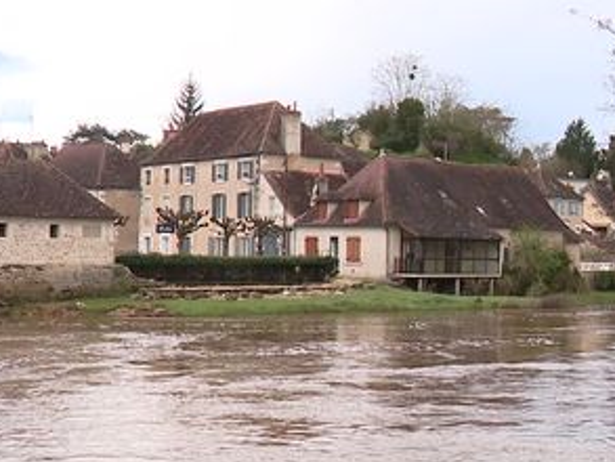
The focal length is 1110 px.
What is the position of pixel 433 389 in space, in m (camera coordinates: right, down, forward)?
(2.41, 3.03, 21.08)

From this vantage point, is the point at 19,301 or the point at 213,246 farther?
the point at 213,246

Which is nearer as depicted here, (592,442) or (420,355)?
(592,442)

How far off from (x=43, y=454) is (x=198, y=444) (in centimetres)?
209

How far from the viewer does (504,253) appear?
52.6 meters

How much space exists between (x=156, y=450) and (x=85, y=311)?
2589 cm

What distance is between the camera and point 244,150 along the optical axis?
55.8 meters

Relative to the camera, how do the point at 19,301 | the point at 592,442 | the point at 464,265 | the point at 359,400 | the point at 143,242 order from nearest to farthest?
the point at 592,442
the point at 359,400
the point at 19,301
the point at 464,265
the point at 143,242

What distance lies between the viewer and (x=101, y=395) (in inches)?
781

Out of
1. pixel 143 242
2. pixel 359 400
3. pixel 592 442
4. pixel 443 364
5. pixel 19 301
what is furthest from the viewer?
pixel 143 242

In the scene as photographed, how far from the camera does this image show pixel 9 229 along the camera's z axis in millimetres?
42577

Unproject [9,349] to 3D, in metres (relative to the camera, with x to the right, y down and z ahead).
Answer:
(-7.55, 3.00, 28.03)

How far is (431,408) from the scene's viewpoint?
18528 millimetres

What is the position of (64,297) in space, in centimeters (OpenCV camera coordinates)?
(-914, 249, 4166)

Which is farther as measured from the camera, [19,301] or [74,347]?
[19,301]

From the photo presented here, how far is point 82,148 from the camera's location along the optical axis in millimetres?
67445

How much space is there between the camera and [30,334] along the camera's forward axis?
32.6m

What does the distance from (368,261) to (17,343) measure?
22262 millimetres

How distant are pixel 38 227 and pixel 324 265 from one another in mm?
12360

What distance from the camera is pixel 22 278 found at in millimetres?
41240

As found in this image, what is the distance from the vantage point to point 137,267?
1789 inches

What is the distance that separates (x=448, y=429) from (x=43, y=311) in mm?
25671

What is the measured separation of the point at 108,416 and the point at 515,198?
137 feet
